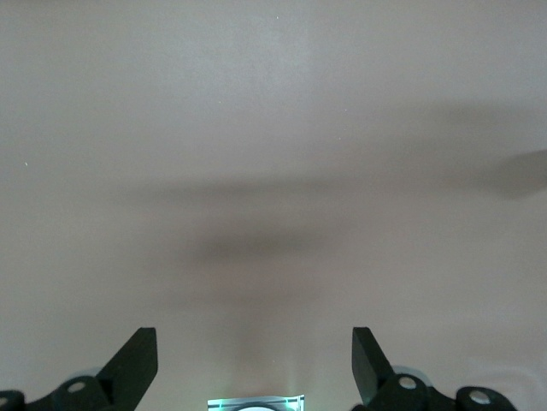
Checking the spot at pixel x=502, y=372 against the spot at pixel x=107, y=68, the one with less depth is the spot at pixel x=107, y=68.
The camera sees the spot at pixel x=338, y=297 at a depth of 24.5 inches.
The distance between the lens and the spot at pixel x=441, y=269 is 24.5 inches.
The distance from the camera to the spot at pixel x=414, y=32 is 19.2 inches.
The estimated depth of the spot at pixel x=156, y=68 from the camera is 18.8 inches.
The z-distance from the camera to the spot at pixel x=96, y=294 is 22.9 inches.
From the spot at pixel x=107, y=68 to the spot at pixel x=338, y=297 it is 21.1 inches.
